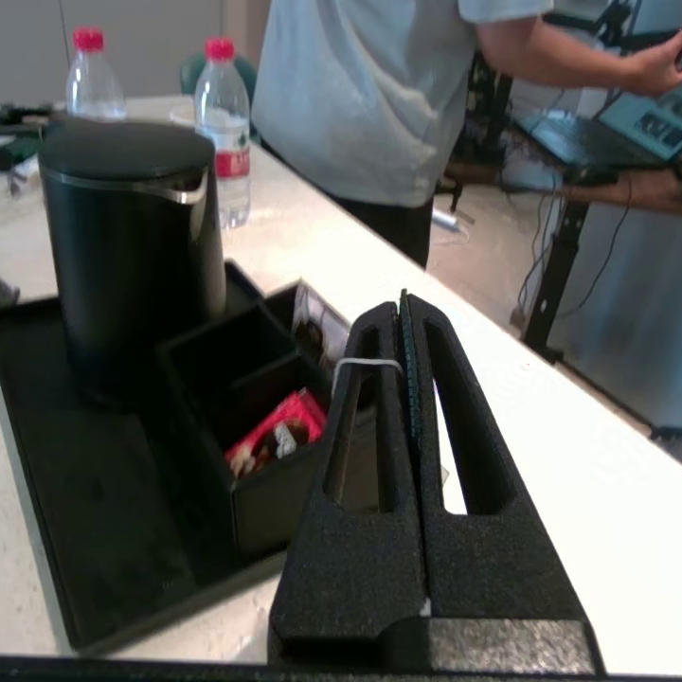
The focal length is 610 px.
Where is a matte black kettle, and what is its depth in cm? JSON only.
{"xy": [126, 171], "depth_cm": 38.5}
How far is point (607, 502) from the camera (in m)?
0.44
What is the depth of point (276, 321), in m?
0.44
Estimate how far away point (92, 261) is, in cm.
41.4
